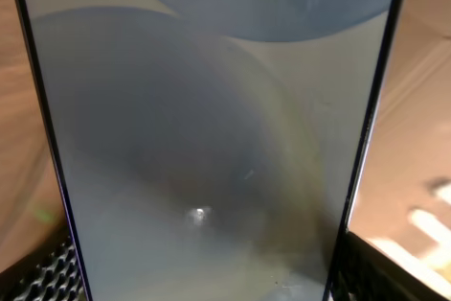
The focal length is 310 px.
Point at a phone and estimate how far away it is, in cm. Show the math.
Position in the image: (209, 64)
Endpoints: (48, 137), (368, 137)
Span in the image = 368 - 48 = 320 px
True span ≈ 7.6 cm
Depth = focal length · true span / span in the image = 310 · 7.6 / 320 = 7.4 cm
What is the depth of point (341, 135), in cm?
7.4
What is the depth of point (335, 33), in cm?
6.5
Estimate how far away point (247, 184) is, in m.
0.080
